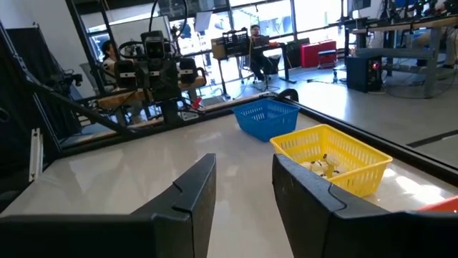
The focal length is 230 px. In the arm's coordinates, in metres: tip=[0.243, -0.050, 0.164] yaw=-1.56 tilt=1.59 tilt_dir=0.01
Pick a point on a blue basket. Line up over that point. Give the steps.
Blue basket: at (268, 122)
Spot straight below the gripper: below the picture
Offset right in the picture ≈ 0.056 m
Offset up in the picture ≈ 0.390 m
Picture right, in the arm's axes = (cos(yaw), sin(yaw)) = (cos(-1.56), sin(-1.56)) = (0.011, -1.000)
Picture up, in the arm's axes = (-sin(yaw), cos(yaw)) = (1.000, 0.011)
Move = offset right * picture right + offset up * picture up = 0.056 * (0.011, -1.000) + 0.390 * (1.000, 0.011) = (0.391, -0.052) m
New position = tip + move = (0.243, -0.050) + (0.391, -0.052) = (0.634, -0.102) m
Length of the move = sqrt(0.391^2 + (-0.052)^2) = 0.394 m
Lined up to begin with (within 0.02 m)? 0.394 >= 0.02, so no
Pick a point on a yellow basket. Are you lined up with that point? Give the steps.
Yellow basket: at (304, 144)
Spot straight below the gripper: below the picture
Offset right in the picture ≈ 0.105 m
Offset up in the picture ≈ 0.292 m
Picture right, in the arm's axes = (cos(yaw), sin(yaw)) = (cos(-1.56), sin(-1.56)) = (0.011, -1.000)
Picture up, in the arm's axes = (-sin(yaw), cos(yaw)) = (1.000, 0.011)
Move = offset right * picture right + offset up * picture up = 0.105 * (0.011, -1.000) + 0.292 * (1.000, 0.011) = (0.293, -0.102) m
New position = tip + move = (0.243, -0.050) + (0.293, -0.102) = (0.536, -0.152) m
Length of the move = sqrt(0.293^2 + (-0.102)^2) = 0.310 m
Lined up (within 0.02 m)? 0.310 >= 0.02, so no
